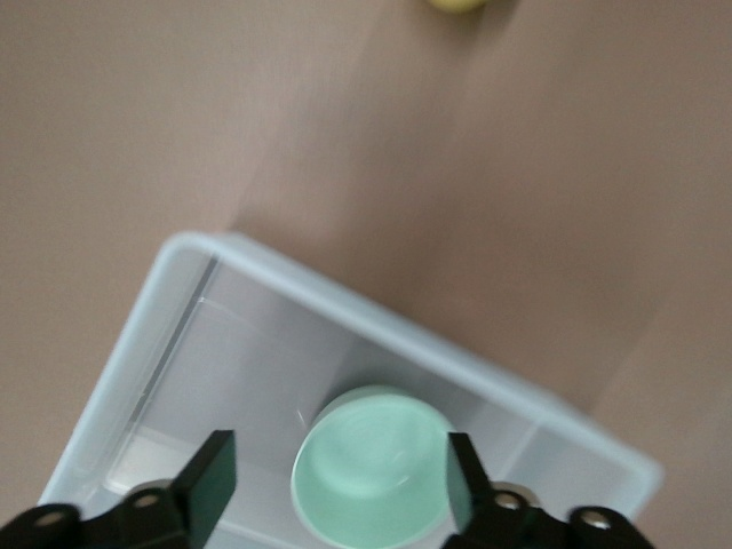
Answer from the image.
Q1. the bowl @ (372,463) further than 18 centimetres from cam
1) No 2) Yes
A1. 2

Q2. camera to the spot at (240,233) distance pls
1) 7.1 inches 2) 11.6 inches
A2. 2

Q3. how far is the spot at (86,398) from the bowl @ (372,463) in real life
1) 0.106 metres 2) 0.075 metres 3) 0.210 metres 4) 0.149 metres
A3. 3

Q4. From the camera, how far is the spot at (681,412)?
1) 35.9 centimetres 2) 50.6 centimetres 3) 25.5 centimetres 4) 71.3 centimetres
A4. 1

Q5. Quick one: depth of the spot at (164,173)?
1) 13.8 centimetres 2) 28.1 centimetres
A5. 2

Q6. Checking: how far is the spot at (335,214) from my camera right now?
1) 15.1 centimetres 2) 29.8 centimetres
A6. 2

